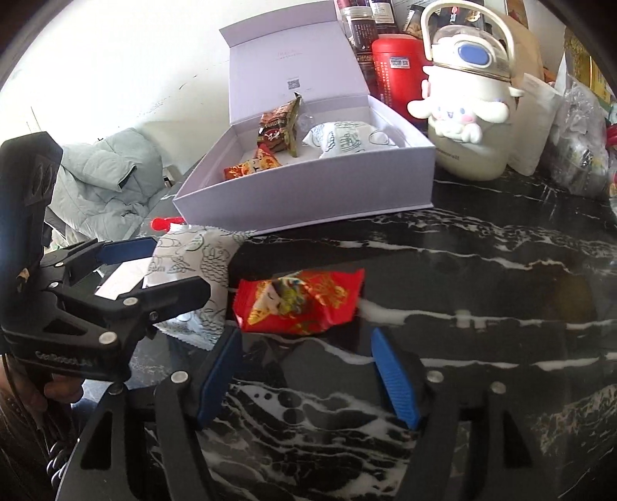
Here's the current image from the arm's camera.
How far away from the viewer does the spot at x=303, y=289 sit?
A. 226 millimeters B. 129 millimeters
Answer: B
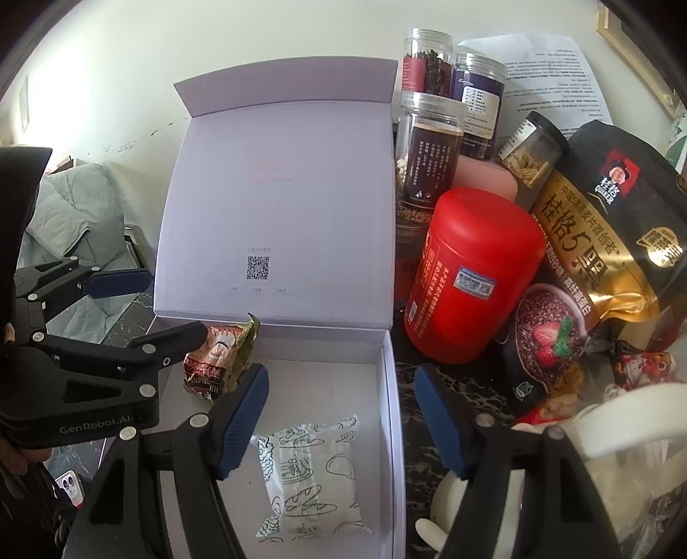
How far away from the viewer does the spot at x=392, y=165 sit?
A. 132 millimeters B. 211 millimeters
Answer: B
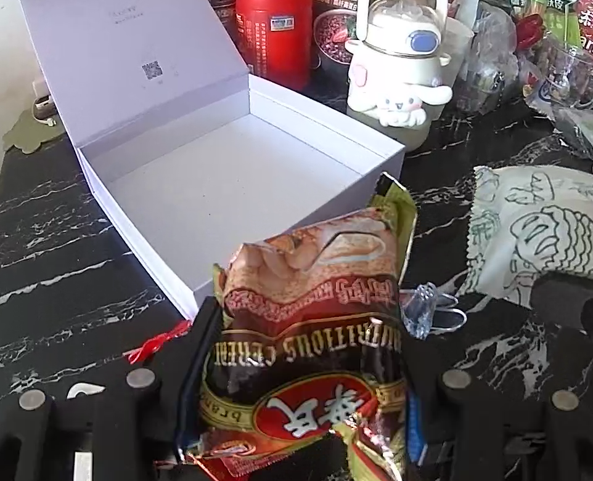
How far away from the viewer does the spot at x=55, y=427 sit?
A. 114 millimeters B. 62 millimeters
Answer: B
